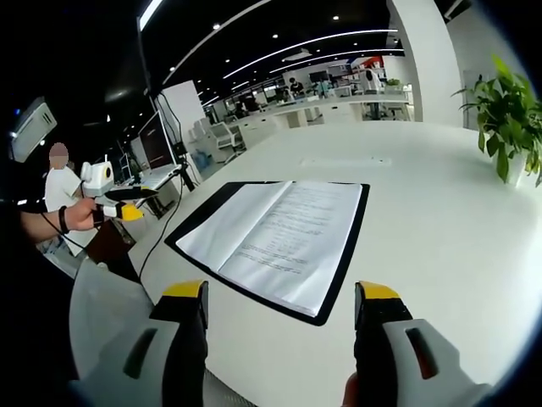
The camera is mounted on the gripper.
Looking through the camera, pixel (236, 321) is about 0.2 meters away.
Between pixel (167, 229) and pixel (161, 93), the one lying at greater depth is pixel (161, 93).
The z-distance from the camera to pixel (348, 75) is 3.6 meters.
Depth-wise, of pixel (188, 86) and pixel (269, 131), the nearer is pixel (269, 131).
